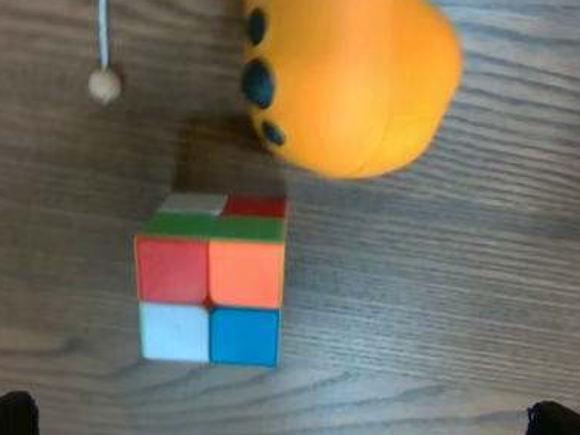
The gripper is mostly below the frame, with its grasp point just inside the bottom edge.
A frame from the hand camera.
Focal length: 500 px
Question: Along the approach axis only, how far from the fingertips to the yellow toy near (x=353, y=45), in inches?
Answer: Around 2.6 in

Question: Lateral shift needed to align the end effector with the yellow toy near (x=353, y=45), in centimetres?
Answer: Right by 1.8 cm

